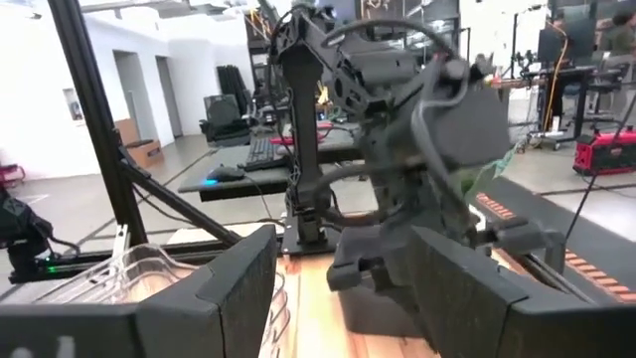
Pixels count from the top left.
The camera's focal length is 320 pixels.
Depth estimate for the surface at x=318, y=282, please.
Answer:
22.4 inches.
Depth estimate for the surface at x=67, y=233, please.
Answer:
113.0 inches.
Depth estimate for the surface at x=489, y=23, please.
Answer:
180.5 inches.
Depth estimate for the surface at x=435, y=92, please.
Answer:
8.5 inches.
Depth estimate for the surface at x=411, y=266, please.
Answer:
4.0 inches.
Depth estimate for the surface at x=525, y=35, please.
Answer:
169.4 inches.
